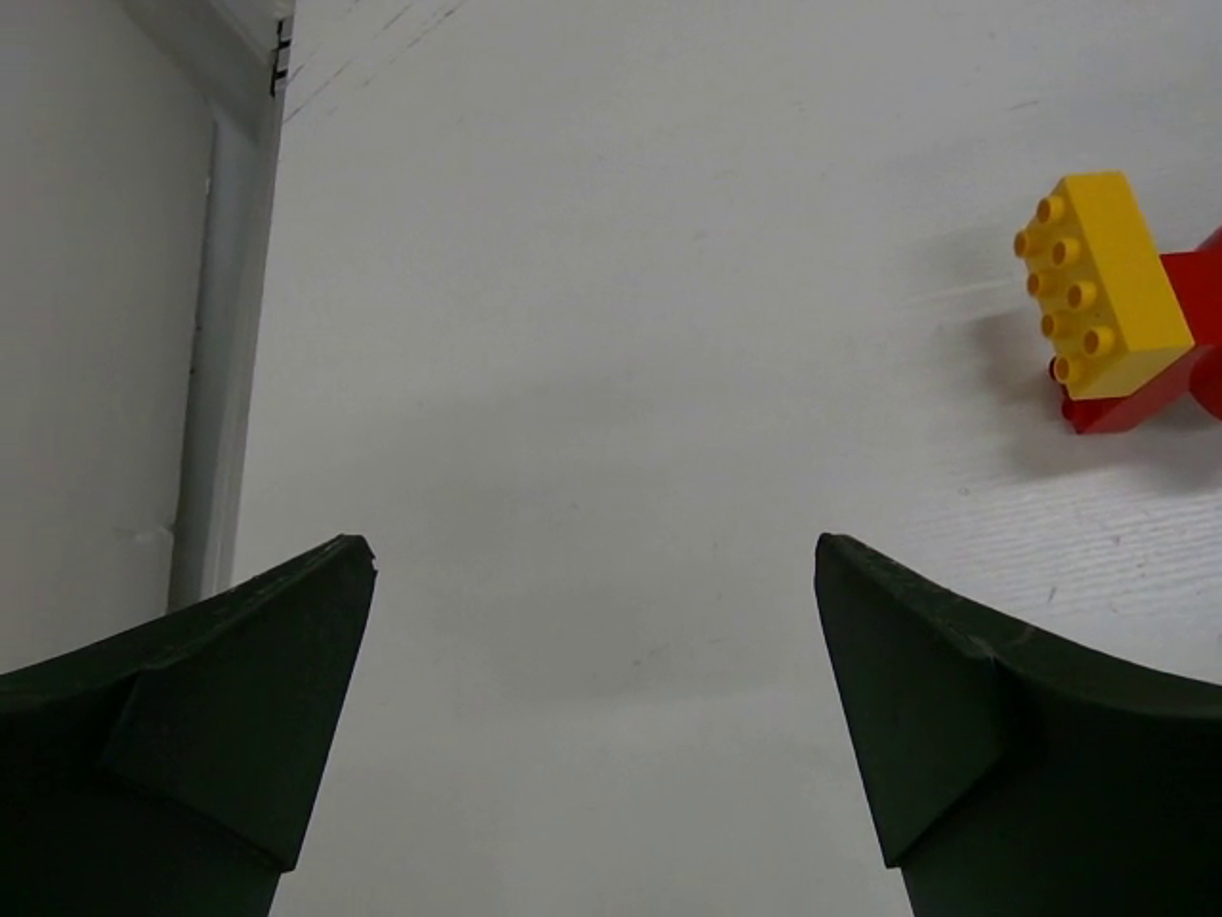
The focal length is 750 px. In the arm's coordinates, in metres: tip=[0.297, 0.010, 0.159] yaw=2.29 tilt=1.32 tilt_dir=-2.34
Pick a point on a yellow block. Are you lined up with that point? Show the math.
Yellow block: at (1114, 323)
Going straight down, the gripper lands at: (718, 664)
Gap right in the image ≈ 0.132 m
Gap up in the image ≈ 0.077 m
Image right, in the arm's axes = (cos(yaw), sin(yaw)) = (cos(2.29), sin(2.29)) = (-0.659, 0.752)
Image up, in the arm's axes = (-sin(yaw), cos(yaw)) = (-0.752, -0.659)
Move = gap right × image right + gap up × image up = 0.132 × (-0.659, 0.752) + 0.077 × (-0.752, -0.659) = (-0.145, 0.049) m
Goal = tip + move = (0.297, 0.010) + (-0.145, 0.049) = (0.152, 0.059) m
Length of the move = √((-0.145)² + 0.049²) = 0.153 m
Lined up (within 0.02 m)? 0.153 ≥ 0.02, so no
